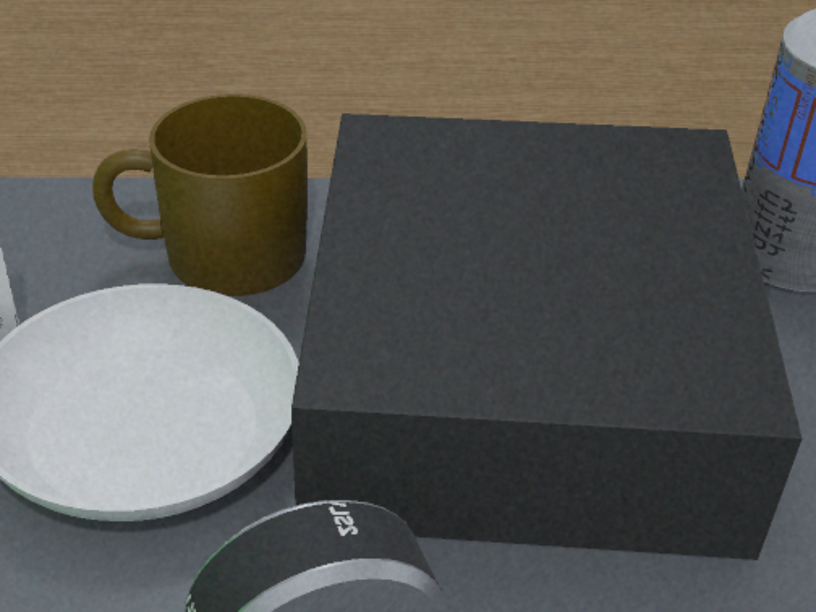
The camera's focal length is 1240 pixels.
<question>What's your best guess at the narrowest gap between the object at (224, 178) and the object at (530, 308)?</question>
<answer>Around 0.015 m.</answer>
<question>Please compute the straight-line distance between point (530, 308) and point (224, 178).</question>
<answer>Around 0.160 m.</answer>
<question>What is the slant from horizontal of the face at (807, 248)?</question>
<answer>Around 90°.</answer>
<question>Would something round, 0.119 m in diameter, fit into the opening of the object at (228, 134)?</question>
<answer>No.</answer>
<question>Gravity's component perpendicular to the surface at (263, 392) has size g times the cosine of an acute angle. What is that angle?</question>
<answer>Around 38°.</answer>
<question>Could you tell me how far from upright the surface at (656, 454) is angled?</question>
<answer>Around 0°.</answer>
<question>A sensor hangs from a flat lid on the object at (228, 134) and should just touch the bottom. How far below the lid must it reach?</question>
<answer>Around 0.065 m.</answer>
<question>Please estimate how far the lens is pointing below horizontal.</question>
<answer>Around 39°.</answer>
